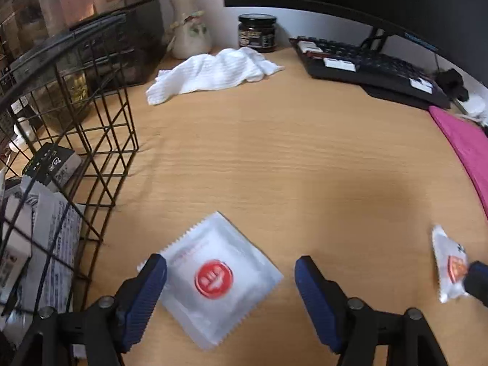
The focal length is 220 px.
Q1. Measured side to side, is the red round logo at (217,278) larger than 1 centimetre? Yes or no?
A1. Yes

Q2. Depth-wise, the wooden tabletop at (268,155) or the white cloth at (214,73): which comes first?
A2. wooden tabletop

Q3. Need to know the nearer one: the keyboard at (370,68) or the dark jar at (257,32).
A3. keyboard

